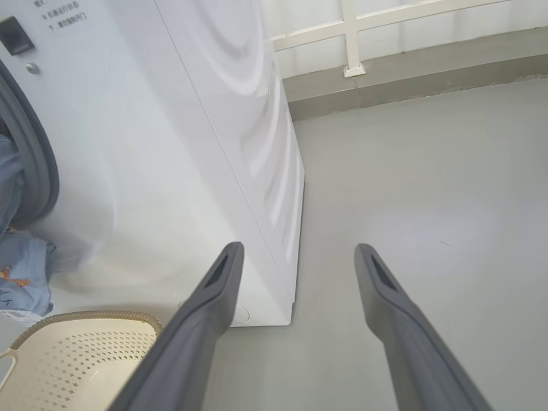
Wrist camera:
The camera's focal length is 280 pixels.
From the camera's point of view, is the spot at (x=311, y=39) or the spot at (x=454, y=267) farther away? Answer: The spot at (x=311, y=39) is the farther one.
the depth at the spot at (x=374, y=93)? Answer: It's about 0.675 m away.
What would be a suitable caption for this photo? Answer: A gripper approaches a washing machine with laundry hanging out of its open door.
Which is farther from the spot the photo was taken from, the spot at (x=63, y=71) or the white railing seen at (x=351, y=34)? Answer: The white railing seen at (x=351, y=34) is deeper.
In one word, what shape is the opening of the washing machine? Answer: Round
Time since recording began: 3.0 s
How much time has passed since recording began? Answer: 3.0 seconds
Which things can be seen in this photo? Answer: A white front-loading washing machine with blue clothing at its door, a cream basket, a white railing, a grey floor and two gripper fingers.
